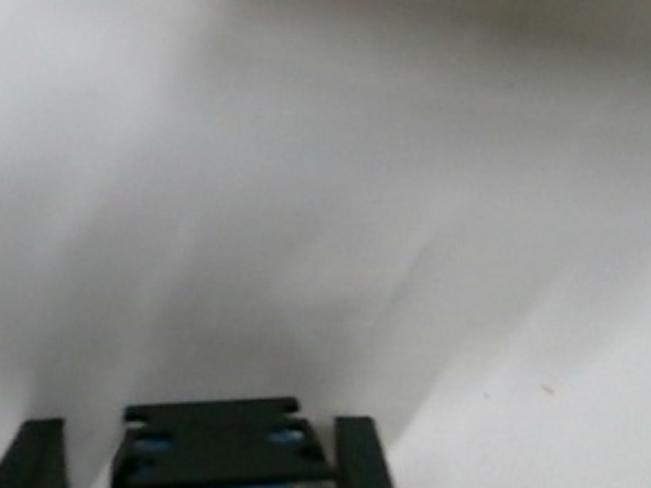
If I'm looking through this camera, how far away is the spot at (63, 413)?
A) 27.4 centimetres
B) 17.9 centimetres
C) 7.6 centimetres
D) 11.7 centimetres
B
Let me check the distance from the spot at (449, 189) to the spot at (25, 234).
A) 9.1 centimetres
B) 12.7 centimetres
A
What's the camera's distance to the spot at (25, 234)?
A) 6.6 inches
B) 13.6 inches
A
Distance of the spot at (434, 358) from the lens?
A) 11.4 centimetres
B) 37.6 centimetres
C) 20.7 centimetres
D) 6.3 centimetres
C
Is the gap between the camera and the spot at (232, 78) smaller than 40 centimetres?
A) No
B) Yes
B
